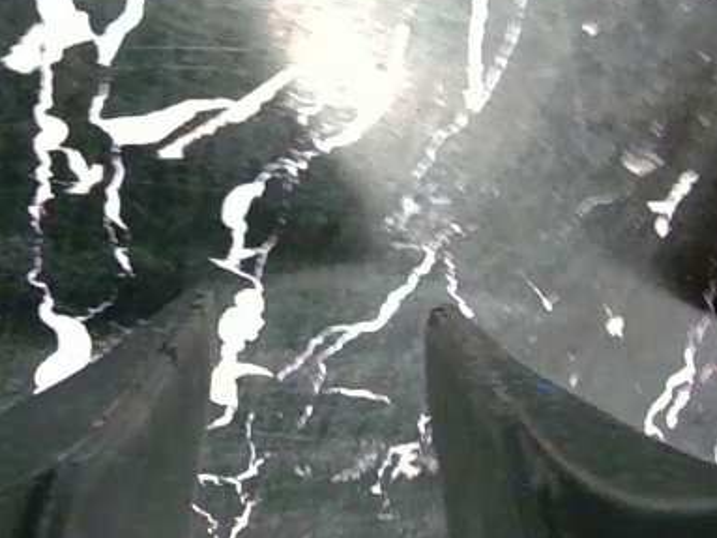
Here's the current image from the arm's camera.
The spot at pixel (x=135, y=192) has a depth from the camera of 137 millimeters.
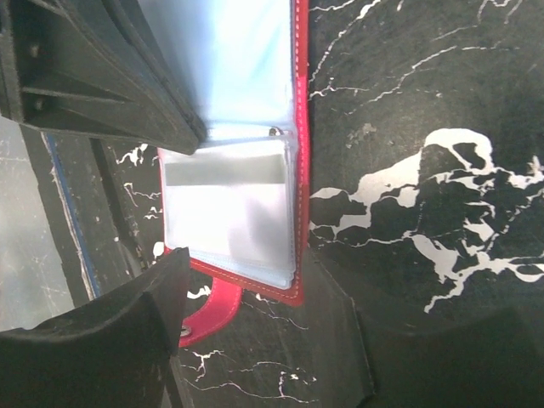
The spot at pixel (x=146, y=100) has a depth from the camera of 162 millimeters.
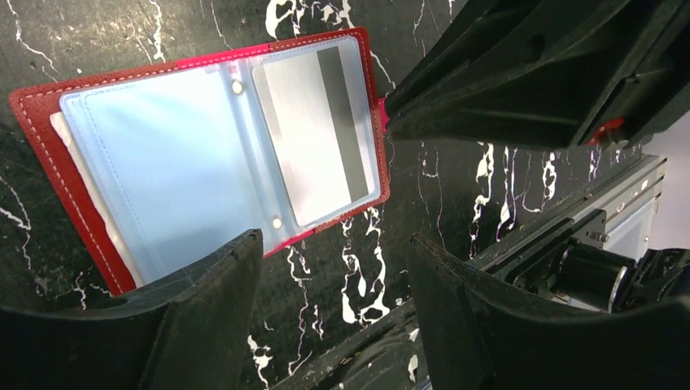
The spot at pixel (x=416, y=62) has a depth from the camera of 223 millimeters.
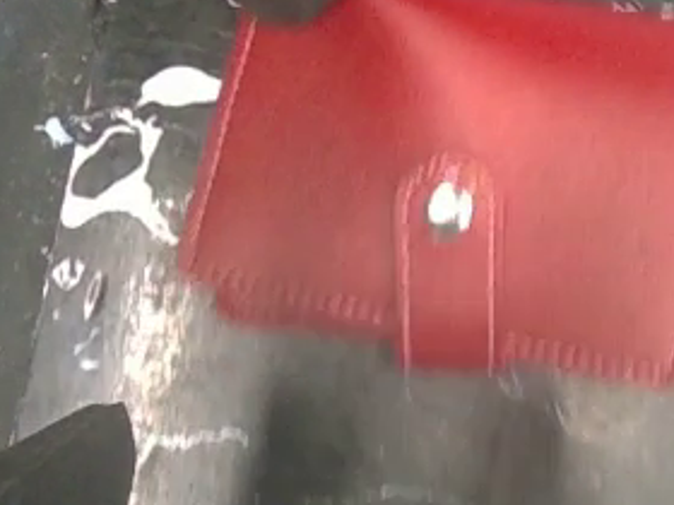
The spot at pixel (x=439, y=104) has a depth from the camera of 206 millimeters.
